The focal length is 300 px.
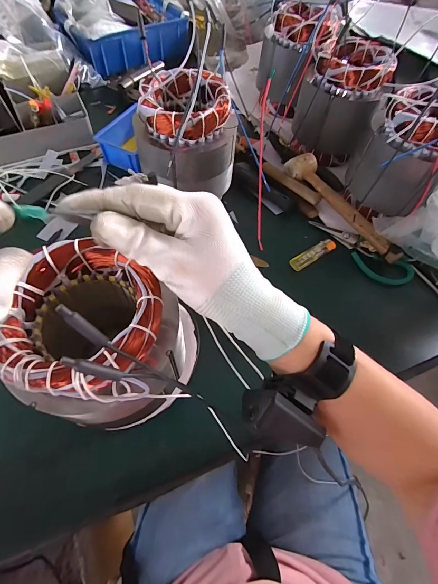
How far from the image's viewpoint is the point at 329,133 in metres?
0.60

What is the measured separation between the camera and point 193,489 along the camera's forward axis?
50.7 centimetres

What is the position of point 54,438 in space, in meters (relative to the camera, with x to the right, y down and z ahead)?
(-0.179, 0.160, 0.330)

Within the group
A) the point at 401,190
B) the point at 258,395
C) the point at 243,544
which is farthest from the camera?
the point at 401,190

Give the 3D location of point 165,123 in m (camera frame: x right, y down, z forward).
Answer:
(-0.075, -0.238, 0.428)

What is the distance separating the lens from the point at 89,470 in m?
0.34

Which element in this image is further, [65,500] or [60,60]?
[60,60]

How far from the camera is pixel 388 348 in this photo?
52.3 cm

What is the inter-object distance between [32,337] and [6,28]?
2.459ft

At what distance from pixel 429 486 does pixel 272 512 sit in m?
0.37

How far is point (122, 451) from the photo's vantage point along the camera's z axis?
35.5 cm

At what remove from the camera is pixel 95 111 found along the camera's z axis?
29.29 inches

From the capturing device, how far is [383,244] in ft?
1.61

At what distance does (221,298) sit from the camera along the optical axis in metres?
0.20

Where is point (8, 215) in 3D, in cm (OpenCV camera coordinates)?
(-9.2, -3.4, 13.2)

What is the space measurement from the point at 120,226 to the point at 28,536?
337 millimetres

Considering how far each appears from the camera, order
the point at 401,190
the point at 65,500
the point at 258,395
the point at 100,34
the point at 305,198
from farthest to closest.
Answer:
the point at 100,34
the point at 305,198
the point at 401,190
the point at 65,500
the point at 258,395

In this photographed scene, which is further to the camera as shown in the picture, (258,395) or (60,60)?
(60,60)

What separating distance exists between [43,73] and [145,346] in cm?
64.6

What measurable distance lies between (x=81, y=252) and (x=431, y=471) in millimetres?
331

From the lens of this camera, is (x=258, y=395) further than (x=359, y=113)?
No

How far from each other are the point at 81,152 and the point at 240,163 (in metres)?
0.34

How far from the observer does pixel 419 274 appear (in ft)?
1.66
